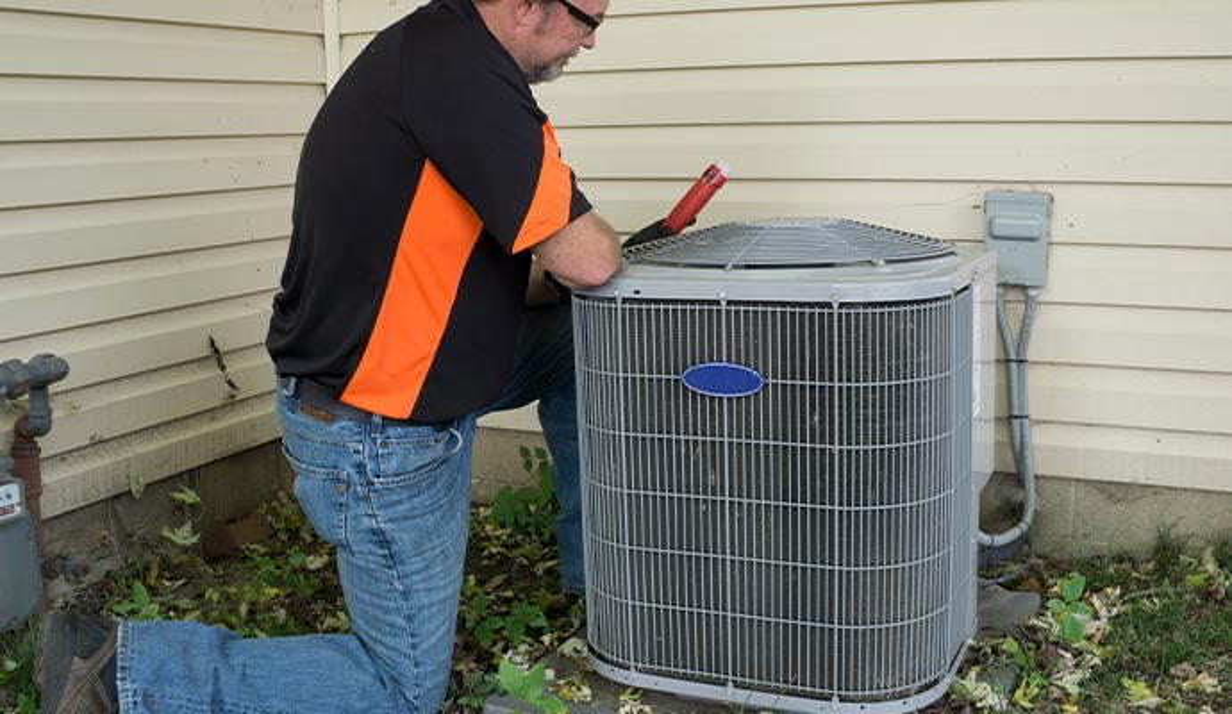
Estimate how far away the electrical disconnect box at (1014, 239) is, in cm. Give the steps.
Endpoints: (1017, 190), (1017, 286)
Physical size: about 26.7 cm
Apparent size = 286 - 190 = 96 px
Focal length: about 1240 px
Depth = focal length * physical size / apparent size = 1240 * 26.7 / 96 = 344.9 cm
